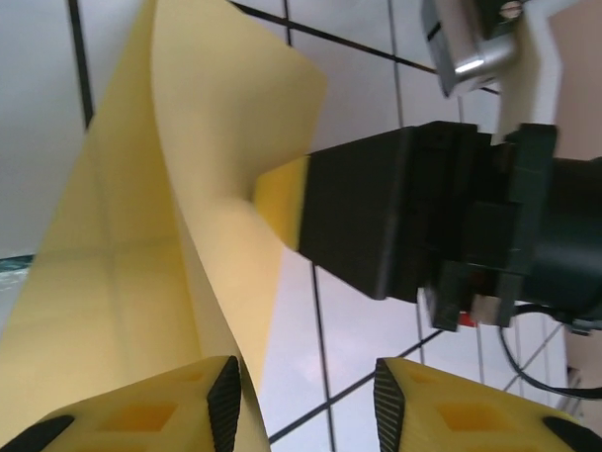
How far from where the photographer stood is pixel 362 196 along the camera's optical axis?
13.0 cm

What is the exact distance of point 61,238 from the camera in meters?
0.13

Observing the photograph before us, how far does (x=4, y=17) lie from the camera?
0.386 ft

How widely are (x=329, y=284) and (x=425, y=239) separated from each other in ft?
0.29

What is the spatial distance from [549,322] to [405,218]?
19.26 inches

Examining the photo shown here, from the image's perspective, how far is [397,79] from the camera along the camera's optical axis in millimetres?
269

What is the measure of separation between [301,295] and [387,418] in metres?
0.12

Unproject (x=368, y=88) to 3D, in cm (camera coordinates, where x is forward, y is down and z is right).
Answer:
(24.4, -8.6, 4.2)

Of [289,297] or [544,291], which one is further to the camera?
[289,297]

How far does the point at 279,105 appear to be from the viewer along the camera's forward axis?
0.631 feet

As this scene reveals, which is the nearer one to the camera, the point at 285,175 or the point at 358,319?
the point at 285,175

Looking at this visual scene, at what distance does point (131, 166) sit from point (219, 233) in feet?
0.14

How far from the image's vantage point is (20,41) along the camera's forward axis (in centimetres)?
12.0

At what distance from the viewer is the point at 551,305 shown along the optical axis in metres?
0.14

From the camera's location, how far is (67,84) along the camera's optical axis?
0.13 meters

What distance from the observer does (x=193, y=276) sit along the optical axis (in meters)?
0.16

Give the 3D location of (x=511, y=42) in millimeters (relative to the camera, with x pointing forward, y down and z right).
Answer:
(134, -63, 72)

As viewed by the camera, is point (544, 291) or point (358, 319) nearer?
point (544, 291)

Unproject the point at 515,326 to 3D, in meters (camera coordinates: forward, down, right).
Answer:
(0.414, 0.108, 0.230)

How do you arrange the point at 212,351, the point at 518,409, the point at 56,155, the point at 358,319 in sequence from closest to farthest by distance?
1. the point at 518,409
2. the point at 56,155
3. the point at 212,351
4. the point at 358,319

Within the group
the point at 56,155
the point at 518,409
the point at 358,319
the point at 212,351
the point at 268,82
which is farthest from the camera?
the point at 358,319

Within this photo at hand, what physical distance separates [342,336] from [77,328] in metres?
0.14

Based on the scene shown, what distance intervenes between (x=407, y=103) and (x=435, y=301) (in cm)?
18.9
